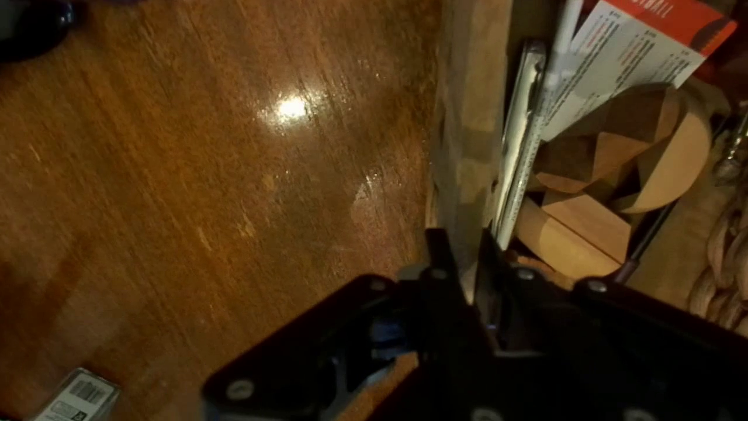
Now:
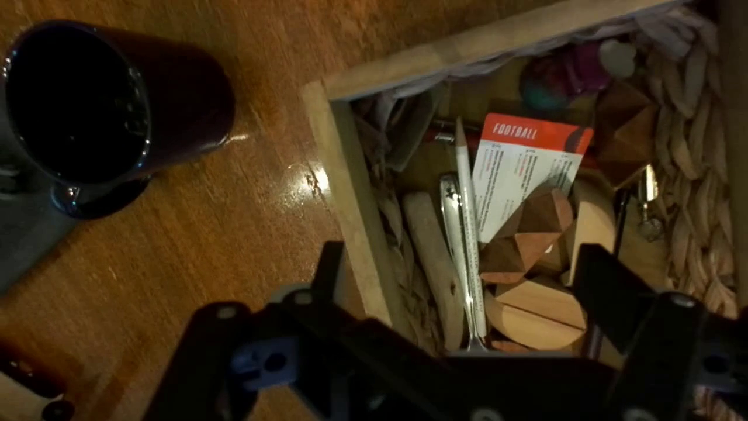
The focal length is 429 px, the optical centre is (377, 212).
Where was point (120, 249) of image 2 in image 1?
[42, 123]
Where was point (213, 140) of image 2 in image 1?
out of view
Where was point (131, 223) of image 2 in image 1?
[53, 88]
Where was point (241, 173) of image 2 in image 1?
[191, 28]
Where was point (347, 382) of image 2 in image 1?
on the gripper
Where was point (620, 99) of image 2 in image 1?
out of view
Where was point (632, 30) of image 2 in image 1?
out of view
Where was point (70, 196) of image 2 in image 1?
out of view
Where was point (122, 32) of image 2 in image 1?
out of view
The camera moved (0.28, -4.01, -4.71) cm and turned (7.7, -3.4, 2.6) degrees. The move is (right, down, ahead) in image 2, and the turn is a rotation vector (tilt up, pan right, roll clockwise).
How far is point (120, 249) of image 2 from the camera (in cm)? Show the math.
Match in image 1: (42, 123)
Lens distortion: small
Corrected for the turn = (42, 123) rotated by (-7.7, 3.4, -2.6) degrees = (84, 198)
Disparity in y = 198 - 249 = -51 px
Pixels from centre = 198 - 212 = -14 px
Depth = (focal length * move down - pixels from centre * move ahead) / disparity = (429 * (-4.01) - (-14) * (-4.71)) / (-51) = (-1720.29 - 65.94) / (-51) = -1786.23 / (-51) = 35.0 cm
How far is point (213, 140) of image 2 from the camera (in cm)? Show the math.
Match in image 1: out of view, so can't triangulate
Estimated depth: about 28.8 cm
